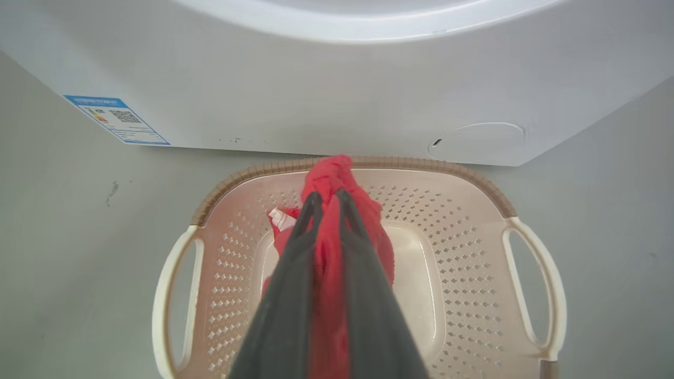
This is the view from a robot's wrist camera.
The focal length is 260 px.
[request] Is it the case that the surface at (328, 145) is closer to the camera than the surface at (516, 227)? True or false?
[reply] False.
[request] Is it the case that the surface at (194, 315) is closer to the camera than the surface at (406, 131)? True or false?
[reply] True.
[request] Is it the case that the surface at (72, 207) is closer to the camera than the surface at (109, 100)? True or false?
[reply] False.
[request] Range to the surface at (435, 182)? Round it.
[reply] It's roughly 0.27 m from the lens.
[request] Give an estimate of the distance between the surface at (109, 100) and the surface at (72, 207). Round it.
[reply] 0.22 m
